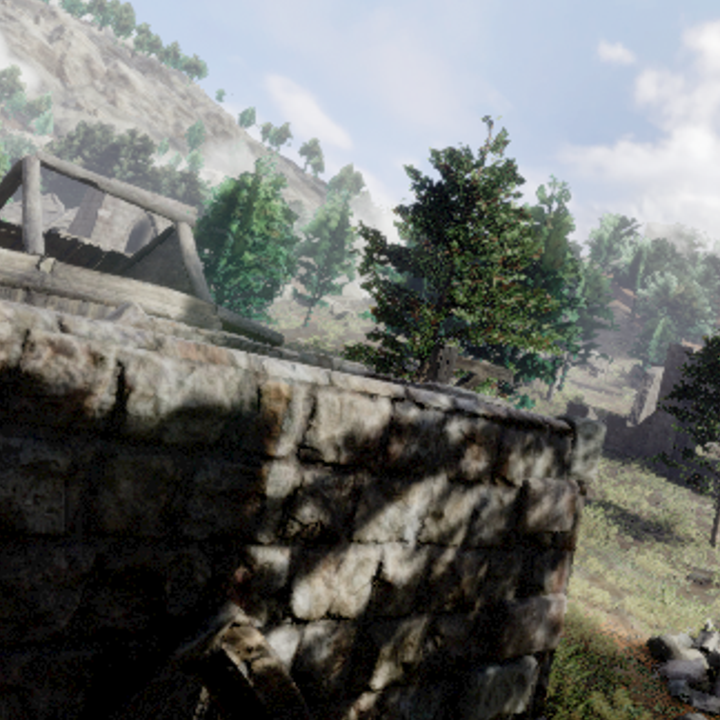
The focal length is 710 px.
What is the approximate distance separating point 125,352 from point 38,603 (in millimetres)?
1041

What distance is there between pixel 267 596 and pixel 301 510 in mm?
440

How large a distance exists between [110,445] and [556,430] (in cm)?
319

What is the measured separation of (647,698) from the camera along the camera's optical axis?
12.0 metres

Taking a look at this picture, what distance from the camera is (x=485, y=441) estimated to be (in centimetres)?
488

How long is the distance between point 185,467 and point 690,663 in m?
12.7

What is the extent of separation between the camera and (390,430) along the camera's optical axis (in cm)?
435

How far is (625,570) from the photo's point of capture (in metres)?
19.0

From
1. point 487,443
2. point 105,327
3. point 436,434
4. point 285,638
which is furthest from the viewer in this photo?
point 487,443

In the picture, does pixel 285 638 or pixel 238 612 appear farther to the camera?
pixel 285 638

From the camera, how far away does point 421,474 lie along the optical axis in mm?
4558

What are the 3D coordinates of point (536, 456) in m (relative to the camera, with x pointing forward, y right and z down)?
(5.24, 1.32, 0.70)

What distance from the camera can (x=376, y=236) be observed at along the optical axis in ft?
69.0

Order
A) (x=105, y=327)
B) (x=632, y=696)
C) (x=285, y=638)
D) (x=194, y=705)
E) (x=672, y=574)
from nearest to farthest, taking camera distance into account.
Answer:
(x=105, y=327) → (x=285, y=638) → (x=194, y=705) → (x=632, y=696) → (x=672, y=574)

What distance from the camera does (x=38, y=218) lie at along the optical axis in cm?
2055

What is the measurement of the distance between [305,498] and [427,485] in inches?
34.8

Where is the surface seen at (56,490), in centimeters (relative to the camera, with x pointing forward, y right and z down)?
(332, -120, 50)

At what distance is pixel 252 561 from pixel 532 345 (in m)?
16.4

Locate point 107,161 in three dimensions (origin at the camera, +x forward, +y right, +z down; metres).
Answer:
(82.56, -27.17, -22.38)

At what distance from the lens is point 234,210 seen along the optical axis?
1300 inches

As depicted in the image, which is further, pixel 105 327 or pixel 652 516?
pixel 652 516

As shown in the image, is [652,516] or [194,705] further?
[652,516]

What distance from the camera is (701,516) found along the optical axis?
26.4 meters
